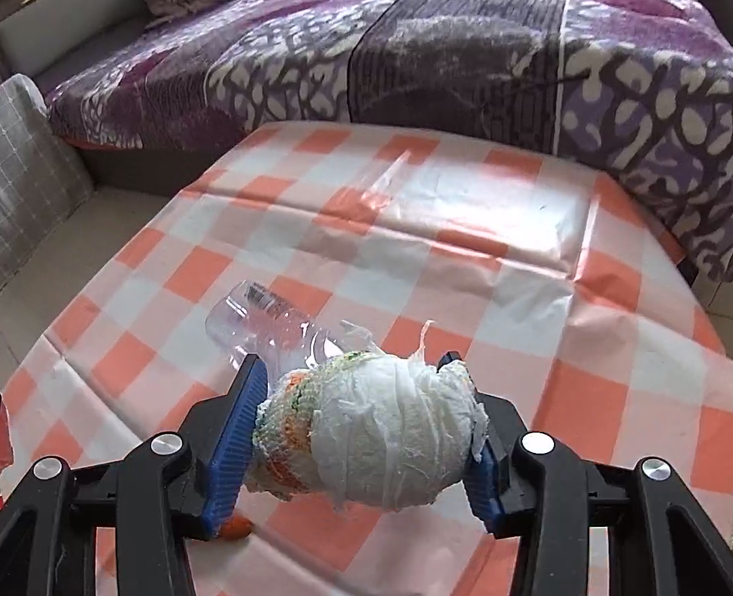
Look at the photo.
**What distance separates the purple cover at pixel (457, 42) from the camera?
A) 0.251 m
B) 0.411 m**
B

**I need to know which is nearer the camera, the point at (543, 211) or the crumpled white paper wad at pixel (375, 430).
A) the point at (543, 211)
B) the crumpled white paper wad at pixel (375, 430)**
B

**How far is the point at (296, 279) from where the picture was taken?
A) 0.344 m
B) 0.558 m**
A

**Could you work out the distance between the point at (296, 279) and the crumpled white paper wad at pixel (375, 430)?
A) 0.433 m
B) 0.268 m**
B

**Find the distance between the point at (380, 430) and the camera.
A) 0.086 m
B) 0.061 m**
A

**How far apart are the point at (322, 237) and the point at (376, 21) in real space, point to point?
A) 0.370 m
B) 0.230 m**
A

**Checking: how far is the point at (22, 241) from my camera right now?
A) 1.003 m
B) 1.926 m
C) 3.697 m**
A

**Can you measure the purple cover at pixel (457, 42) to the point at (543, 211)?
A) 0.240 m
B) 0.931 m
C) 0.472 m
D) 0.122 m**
A

